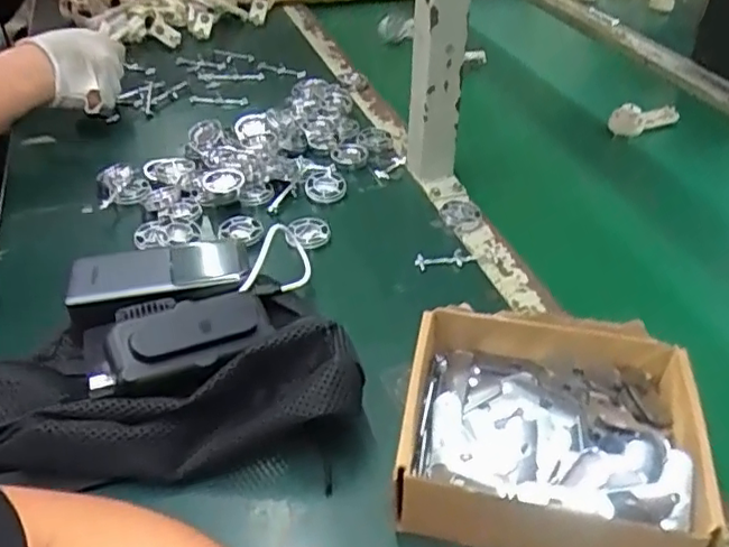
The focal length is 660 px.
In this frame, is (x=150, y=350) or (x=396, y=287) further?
(x=396, y=287)

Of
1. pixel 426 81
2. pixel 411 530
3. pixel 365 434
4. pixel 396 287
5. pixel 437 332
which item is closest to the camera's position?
pixel 411 530

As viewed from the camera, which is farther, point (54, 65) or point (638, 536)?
point (54, 65)

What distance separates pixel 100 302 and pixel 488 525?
297 mm

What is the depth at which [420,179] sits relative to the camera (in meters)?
0.681

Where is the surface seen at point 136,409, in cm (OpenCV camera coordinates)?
(-14.0, 8.3, 40.5)

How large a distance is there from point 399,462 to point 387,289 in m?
0.215

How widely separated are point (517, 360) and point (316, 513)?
0.173 metres

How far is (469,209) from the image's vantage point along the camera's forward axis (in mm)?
634

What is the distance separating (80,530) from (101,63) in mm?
574

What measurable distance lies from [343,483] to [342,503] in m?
0.012

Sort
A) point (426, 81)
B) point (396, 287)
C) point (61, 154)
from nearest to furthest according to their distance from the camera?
1. point (396, 287)
2. point (426, 81)
3. point (61, 154)

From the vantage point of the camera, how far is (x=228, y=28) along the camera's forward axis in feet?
3.573

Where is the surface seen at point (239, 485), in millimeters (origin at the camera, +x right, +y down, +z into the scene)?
(-76, 130, 405)

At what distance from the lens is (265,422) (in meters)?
0.405

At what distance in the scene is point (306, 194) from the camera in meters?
0.649

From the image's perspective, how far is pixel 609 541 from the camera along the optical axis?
0.346m

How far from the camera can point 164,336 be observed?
0.415 meters

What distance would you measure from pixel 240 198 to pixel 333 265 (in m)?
0.125

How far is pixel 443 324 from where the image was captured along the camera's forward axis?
1.508ft

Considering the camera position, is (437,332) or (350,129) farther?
(350,129)

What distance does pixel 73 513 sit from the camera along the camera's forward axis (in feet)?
0.971

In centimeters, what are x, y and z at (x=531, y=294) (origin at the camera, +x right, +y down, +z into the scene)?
(13.7, 1.7, 54.6)
